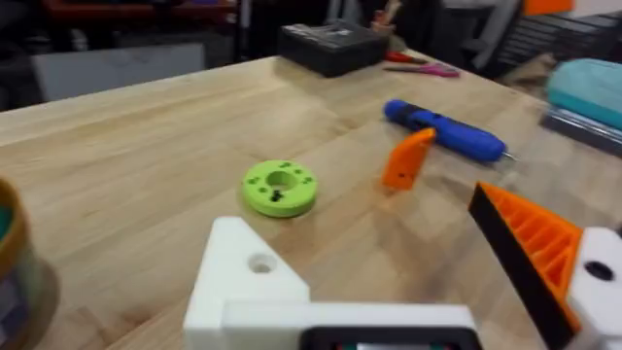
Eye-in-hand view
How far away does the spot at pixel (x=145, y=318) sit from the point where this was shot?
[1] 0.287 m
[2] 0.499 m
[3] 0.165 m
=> 1
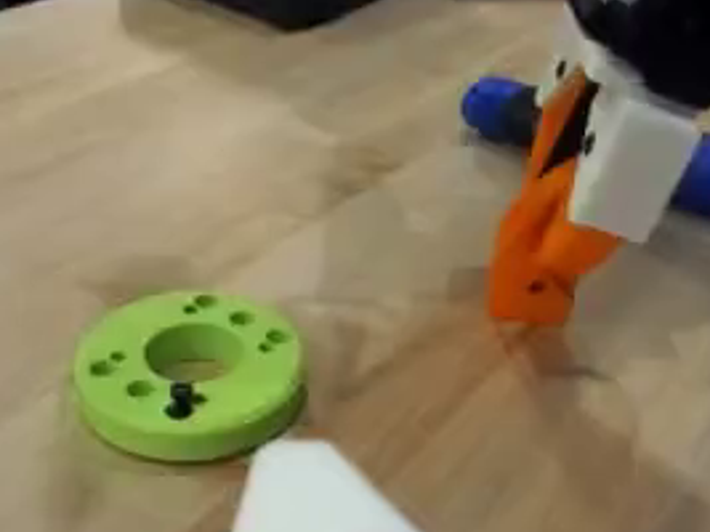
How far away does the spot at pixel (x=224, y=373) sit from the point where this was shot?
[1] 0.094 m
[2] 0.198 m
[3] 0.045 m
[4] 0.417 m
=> 4
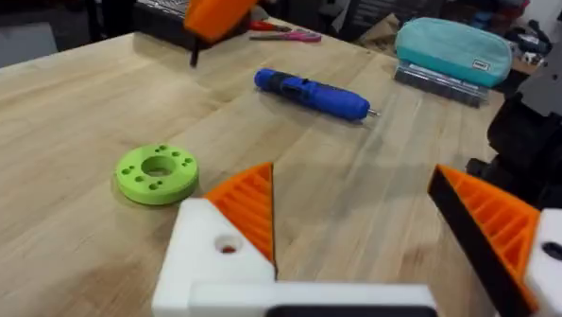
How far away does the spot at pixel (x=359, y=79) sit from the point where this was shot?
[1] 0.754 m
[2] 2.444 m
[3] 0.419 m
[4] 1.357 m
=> 1
